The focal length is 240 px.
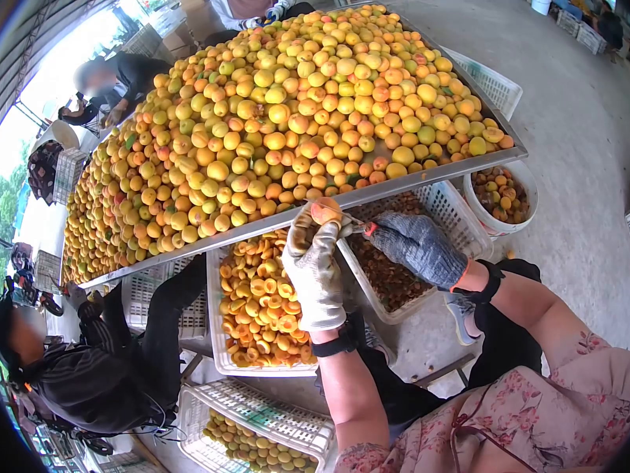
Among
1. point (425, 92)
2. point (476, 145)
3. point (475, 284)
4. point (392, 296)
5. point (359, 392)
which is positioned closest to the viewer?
point (475, 284)

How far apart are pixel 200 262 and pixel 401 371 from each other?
83.8 cm

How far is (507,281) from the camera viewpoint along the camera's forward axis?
22.9cm

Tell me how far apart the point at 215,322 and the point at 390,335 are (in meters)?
0.566

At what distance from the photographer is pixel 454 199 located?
1.875ft

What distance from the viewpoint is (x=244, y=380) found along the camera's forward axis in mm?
822

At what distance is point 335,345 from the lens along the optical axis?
0.294 meters

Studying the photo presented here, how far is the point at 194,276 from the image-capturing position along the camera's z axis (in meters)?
0.790

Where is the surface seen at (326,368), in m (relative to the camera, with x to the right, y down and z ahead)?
(0.014, 0.179, 0.294)

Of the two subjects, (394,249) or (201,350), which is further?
(201,350)

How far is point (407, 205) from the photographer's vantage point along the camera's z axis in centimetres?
83.2

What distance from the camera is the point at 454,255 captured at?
0.811ft

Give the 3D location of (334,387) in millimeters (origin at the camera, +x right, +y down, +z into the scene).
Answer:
(25, 211, 289)

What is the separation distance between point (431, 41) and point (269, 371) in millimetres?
1101

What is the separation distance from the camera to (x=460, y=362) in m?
0.632

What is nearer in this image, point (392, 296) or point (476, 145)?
point (476, 145)

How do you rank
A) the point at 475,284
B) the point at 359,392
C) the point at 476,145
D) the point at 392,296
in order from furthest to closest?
1. the point at 392,296
2. the point at 476,145
3. the point at 359,392
4. the point at 475,284

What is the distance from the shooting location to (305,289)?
287 millimetres

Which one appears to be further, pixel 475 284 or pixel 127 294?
pixel 127 294

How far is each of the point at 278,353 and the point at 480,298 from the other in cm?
54.8

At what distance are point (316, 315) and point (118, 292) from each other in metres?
1.026

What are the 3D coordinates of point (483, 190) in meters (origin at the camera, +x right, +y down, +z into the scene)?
(0.518, -0.138, 0.605)

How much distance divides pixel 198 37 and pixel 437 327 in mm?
2921
